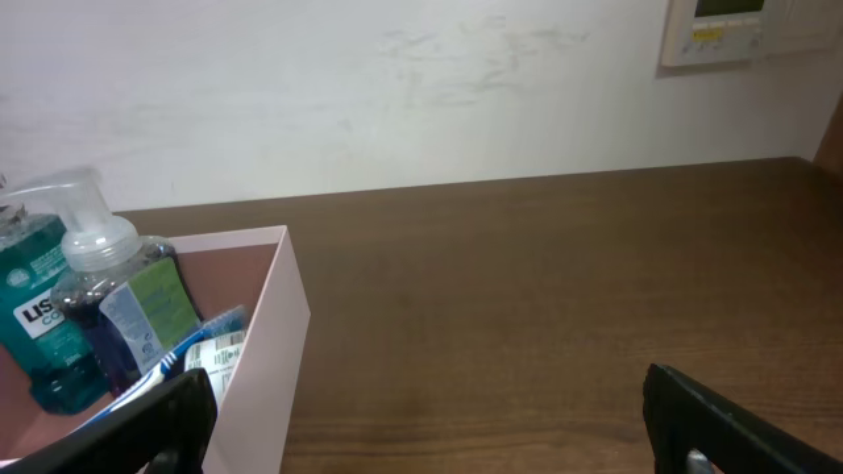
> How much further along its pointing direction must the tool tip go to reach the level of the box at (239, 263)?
About 23.6 cm
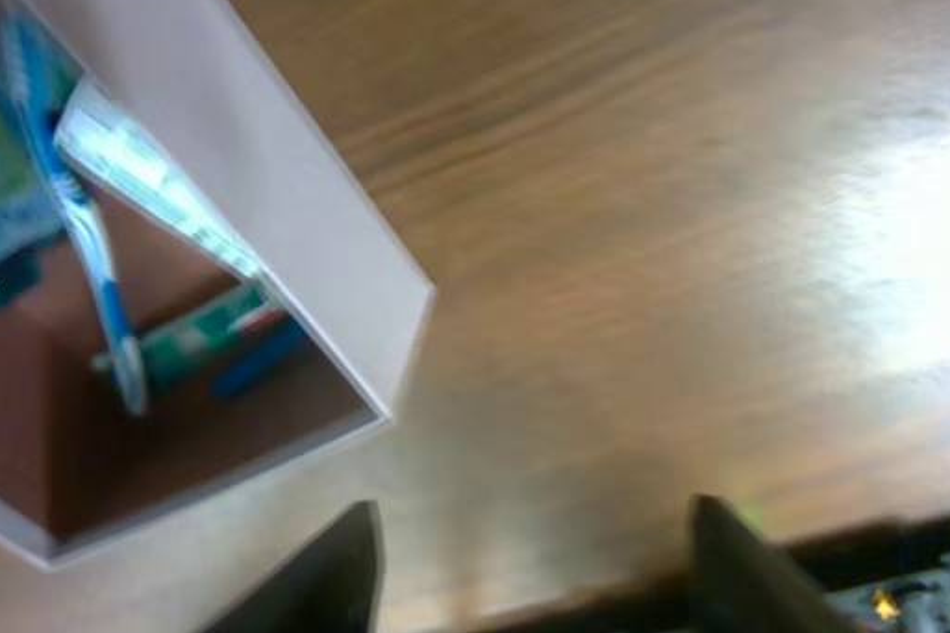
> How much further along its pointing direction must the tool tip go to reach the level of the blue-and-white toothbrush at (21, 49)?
About 15.2 cm
